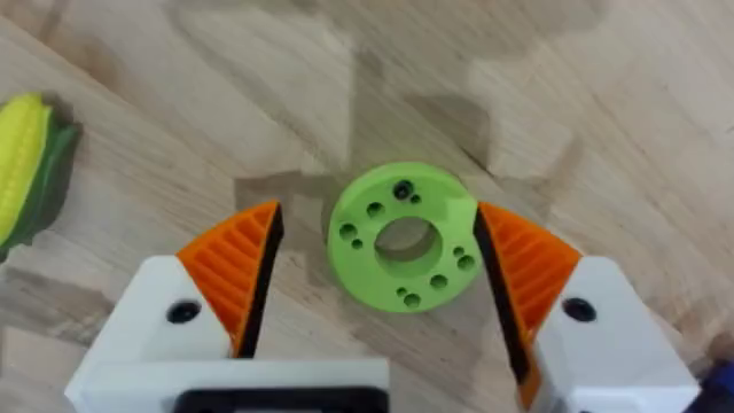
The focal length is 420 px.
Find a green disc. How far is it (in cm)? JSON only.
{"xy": [408, 189], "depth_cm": 22.0}
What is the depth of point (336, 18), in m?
0.20
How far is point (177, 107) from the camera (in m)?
0.22
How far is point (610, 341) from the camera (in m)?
0.11
